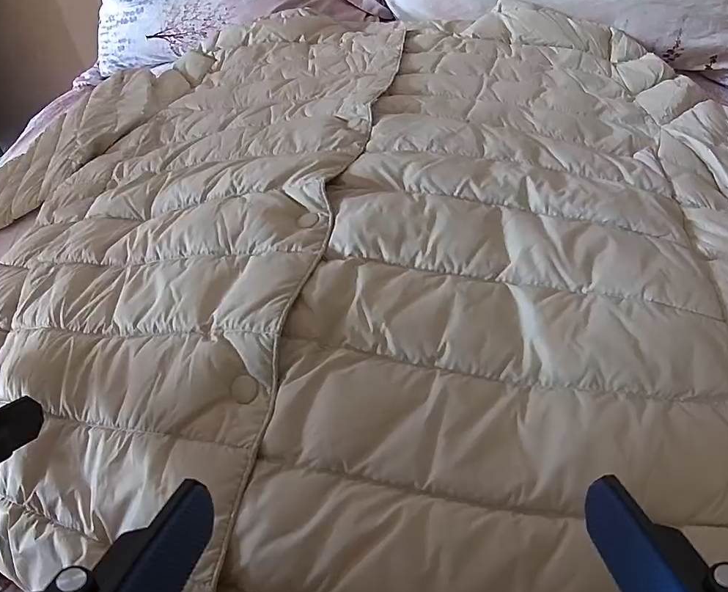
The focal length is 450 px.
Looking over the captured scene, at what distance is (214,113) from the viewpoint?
0.296 m

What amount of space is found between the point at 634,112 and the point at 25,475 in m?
0.374

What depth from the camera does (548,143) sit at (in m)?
0.204

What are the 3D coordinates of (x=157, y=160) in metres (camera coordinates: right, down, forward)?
(-0.132, -0.090, 0.259)

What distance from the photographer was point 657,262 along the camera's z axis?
149mm

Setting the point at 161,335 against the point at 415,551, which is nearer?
the point at 415,551

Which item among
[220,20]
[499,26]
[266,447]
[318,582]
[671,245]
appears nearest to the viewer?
[318,582]

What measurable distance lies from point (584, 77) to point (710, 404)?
10.27 inches

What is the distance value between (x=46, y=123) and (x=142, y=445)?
0.576m

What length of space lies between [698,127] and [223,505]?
317 millimetres

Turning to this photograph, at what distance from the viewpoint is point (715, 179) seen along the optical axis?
18.2 cm

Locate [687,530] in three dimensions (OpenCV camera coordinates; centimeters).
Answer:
(9.2, 6.4, 9.1)

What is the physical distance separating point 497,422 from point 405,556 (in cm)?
4.6

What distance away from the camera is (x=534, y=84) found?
26.8 cm

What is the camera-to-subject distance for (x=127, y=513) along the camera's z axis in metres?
0.120

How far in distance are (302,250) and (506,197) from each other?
0.278ft

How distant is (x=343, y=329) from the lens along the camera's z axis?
0.148 m

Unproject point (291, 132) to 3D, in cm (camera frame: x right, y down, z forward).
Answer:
(-4.1, -9.2, 24.0)

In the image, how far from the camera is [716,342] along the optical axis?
12.5 centimetres

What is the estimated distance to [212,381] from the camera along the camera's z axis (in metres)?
0.145

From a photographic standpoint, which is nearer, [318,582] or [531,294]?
[318,582]

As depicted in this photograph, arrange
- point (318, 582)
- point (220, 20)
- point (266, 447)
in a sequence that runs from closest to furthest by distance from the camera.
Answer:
point (318, 582) < point (266, 447) < point (220, 20)

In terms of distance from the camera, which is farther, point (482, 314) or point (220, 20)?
point (220, 20)
